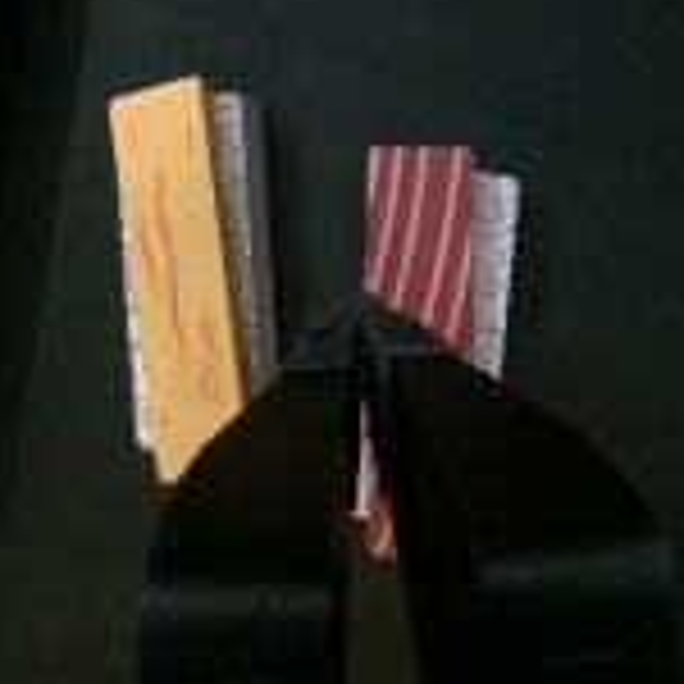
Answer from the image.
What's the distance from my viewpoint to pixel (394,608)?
Roughly 21.1 centimetres.
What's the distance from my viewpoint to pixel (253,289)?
Roughly 19.1 centimetres.
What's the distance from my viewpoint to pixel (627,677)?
Roughly 7.3 centimetres.
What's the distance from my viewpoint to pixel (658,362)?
Roughly 18.8 centimetres.
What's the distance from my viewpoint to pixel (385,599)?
Roughly 21.1 centimetres.
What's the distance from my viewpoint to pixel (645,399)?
Roughly 18.9 centimetres.
